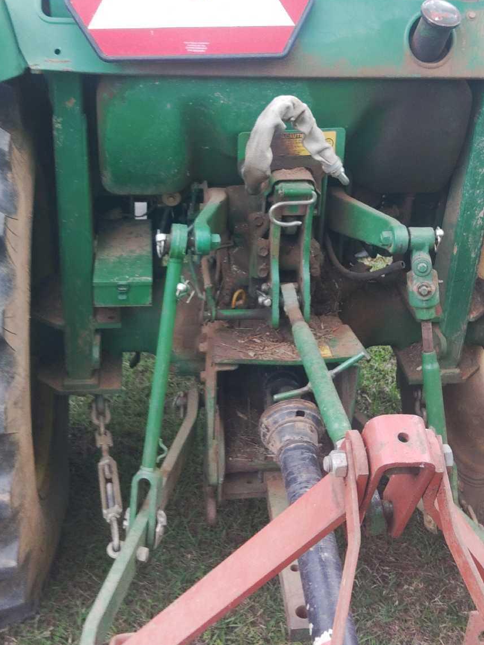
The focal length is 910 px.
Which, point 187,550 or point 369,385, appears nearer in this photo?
point 187,550

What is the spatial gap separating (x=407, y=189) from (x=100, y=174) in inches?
30.7

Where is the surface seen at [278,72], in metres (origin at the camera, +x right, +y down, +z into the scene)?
(0.08, -0.52, 1.85)

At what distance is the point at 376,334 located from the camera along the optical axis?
8.19 feet

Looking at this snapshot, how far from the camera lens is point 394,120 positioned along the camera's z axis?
2078mm

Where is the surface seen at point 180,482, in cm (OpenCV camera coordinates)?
(-19, 48, 283)

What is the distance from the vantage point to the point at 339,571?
1499mm

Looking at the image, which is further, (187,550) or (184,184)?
(187,550)

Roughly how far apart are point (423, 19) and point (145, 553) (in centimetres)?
126

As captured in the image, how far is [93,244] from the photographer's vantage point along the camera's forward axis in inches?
86.7

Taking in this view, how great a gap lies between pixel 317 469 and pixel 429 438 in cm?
56

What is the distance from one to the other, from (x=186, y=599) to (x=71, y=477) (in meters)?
1.41

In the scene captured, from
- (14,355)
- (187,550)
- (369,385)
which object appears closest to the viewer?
(14,355)

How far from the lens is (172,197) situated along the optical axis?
2.30 m

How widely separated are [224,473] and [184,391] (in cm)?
52

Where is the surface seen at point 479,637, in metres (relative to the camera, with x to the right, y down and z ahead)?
(0.43, 0.57, 1.71)

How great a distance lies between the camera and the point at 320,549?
4.96ft

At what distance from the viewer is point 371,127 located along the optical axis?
2110mm

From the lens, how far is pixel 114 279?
2152 mm

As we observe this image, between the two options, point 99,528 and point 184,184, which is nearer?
point 184,184

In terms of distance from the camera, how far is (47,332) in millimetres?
2480

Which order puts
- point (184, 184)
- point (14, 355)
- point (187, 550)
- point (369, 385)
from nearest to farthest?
point (14, 355), point (184, 184), point (187, 550), point (369, 385)

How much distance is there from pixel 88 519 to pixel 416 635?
95 centimetres
